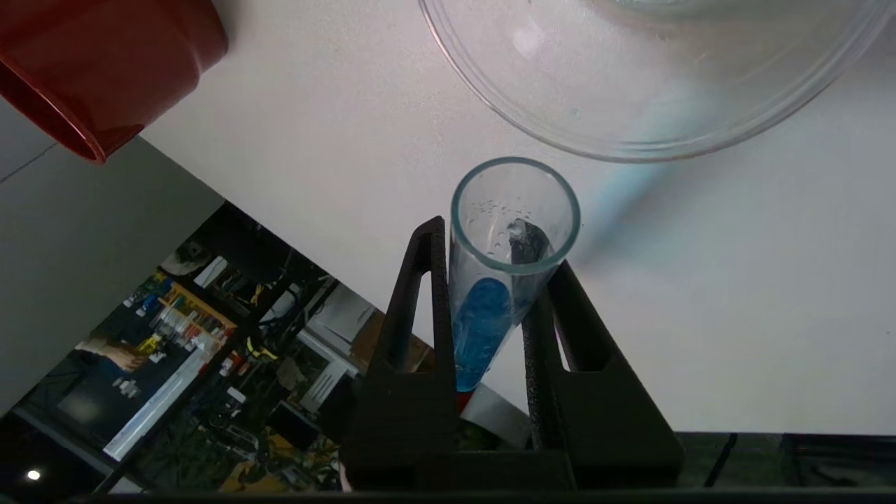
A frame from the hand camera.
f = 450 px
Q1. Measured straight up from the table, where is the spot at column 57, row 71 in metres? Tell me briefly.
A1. The spot at column 57, row 71 is 0.080 m above the table.

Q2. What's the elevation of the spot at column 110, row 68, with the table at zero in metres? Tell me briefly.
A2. Relative to the table, the height of the spot at column 110, row 68 is 0.064 m.

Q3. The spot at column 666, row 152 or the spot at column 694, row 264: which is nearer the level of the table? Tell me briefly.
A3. The one that's lower is the spot at column 694, row 264.

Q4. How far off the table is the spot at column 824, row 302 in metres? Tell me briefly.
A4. The spot at column 824, row 302 is 0.000 m above the table.

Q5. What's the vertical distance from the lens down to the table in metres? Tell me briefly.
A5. The lens's height over the table is 0.129 m.

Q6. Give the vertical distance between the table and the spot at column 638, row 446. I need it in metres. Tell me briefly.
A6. Relative to the table, the height of the spot at column 638, row 446 is 0.106 m.

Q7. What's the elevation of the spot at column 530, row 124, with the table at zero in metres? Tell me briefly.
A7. Measured up from the table, the spot at column 530, row 124 is at 0.039 m.

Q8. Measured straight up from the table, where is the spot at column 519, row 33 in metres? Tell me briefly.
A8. Relative to the table, the height of the spot at column 519, row 33 is 0.017 m.

